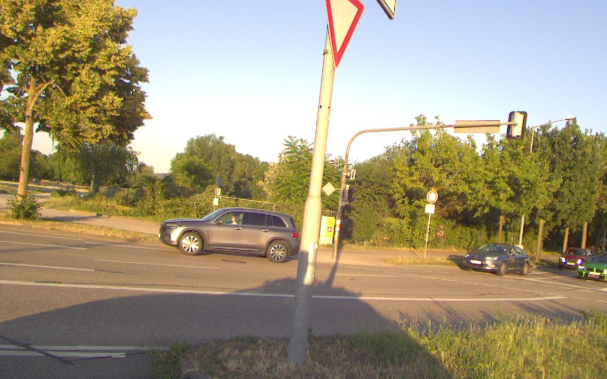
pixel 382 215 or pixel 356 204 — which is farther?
pixel 382 215

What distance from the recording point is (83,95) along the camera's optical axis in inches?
748

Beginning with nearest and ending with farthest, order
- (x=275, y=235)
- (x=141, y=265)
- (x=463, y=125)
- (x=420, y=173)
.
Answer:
(x=141, y=265) < (x=275, y=235) < (x=463, y=125) < (x=420, y=173)

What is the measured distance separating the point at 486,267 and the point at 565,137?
65.5 feet

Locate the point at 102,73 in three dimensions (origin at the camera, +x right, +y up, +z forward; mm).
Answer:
(-7450, 4119, 20432)

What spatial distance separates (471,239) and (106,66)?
3086 cm

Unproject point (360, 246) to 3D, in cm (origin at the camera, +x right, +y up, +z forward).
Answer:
(333, -320, 3033)

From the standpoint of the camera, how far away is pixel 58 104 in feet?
65.7

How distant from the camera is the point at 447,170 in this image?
3275cm

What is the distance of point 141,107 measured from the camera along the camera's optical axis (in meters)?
22.8

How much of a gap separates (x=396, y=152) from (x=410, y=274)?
57.1 ft

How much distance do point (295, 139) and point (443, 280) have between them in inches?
668

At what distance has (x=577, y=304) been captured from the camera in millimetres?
14853

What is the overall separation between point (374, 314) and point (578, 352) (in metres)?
3.53

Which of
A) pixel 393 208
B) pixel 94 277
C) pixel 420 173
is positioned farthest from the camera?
pixel 393 208

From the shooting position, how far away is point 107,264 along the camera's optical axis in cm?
1198

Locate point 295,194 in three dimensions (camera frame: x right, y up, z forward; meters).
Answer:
(-0.45, -0.29, 32.12)

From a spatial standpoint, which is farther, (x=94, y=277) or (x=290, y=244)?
(x=290, y=244)

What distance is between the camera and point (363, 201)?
3250cm

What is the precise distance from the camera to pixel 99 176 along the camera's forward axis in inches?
1924

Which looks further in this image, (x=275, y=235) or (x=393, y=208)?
(x=393, y=208)

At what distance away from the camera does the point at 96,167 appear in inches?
1902

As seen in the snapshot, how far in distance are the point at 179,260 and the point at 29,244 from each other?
382cm
